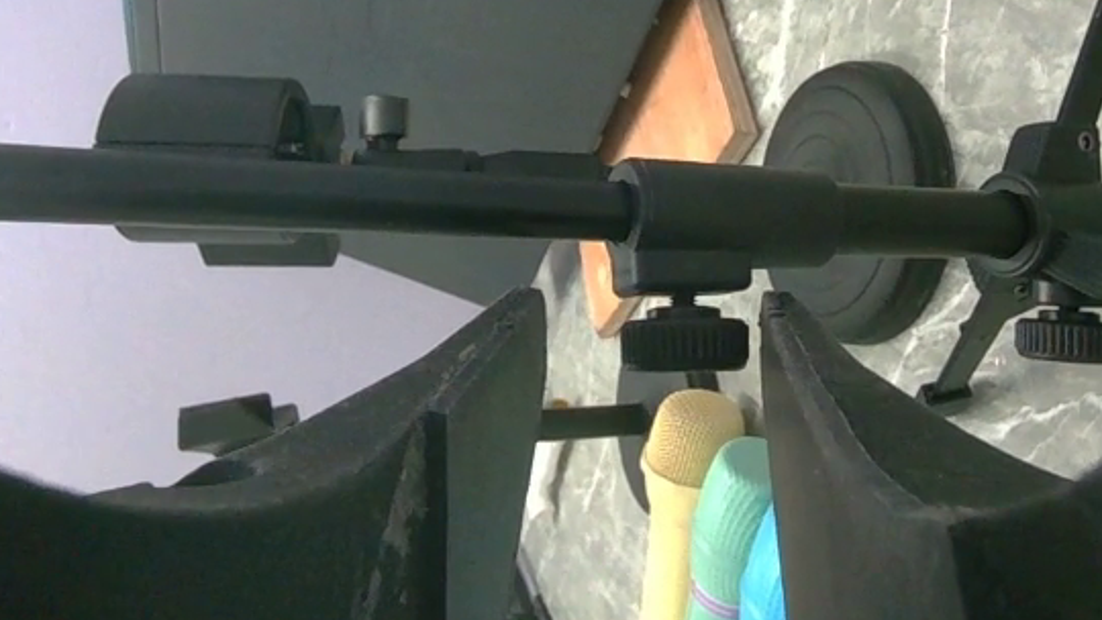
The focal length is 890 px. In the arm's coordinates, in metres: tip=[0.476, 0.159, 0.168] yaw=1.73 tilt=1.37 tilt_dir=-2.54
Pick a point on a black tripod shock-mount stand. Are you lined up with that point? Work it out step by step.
Black tripod shock-mount stand: at (219, 168)
Spot straight below the gripper: (689, 306)
Error right in the image: about 0.000 m
Error up in the image: about 0.017 m
Image right, in the arm's axes = (cos(yaw), sin(yaw)) = (cos(1.73), sin(1.73)) = (-0.159, 0.987)
Image up, in the arm's axes = (-sin(yaw), cos(yaw)) = (-0.987, -0.159)
Move = error right * image right + error up * image up = 0.000 * (-0.159, 0.987) + 0.017 * (-0.987, -0.159) = (-0.017, -0.003) m
Goal = tip + move = (0.476, 0.159) + (-0.017, -0.003) = (0.459, 0.156) m
Length of the move = sqrt((-0.017)^2 + (-0.003)^2) = 0.017 m
Lined up (within 0.02 m)? 0.017 < 0.02, so yes
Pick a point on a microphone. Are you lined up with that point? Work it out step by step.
Microphone: at (694, 427)
Spot straight below the gripper: (689, 306)
Error right in the image: about -0.229 m
Error up in the image: about -0.031 m
Image right, in the arm's axes = (cos(yaw), sin(yaw)) = (cos(1.73), sin(1.73)) = (-0.159, 0.987)
Image up, in the arm's axes = (-sin(yaw), cos(yaw)) = (-0.987, -0.159)
Move = error right * image right + error up * image up = -0.229 * (-0.159, 0.987) + (-0.031) * (-0.987, -0.159) = (0.067, -0.221) m
Goal = tip + move = (0.476, 0.159) + (0.067, -0.221) = (0.543, -0.062) m
Length of the move = sqrt(0.067^2 + (-0.221)^2) = 0.231 m
Lined up (within 0.02 m)? 0.231 >= 0.02, so no
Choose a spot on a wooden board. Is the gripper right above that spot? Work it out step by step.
Wooden board: at (682, 117)
Spot straight below the gripper: (689, 306)
Error right in the image: about -0.273 m
Error up in the image: about 0.127 m
Image right, in the arm's axes = (cos(yaw), sin(yaw)) = (cos(1.73), sin(1.73)) = (-0.159, 0.987)
Image up, in the arm's axes = (-sin(yaw), cos(yaw)) = (-0.987, -0.159)
Move = error right * image right + error up * image up = -0.273 * (-0.159, 0.987) + 0.127 * (-0.987, -0.159) = (-0.082, -0.290) m
Goal = tip + move = (0.476, 0.159) + (-0.082, -0.290) = (0.394, -0.131) m
Length of the move = sqrt((-0.082)^2 + (-0.290)^2) = 0.301 m
Lined up (within 0.02 m)? 0.301 >= 0.02, so no
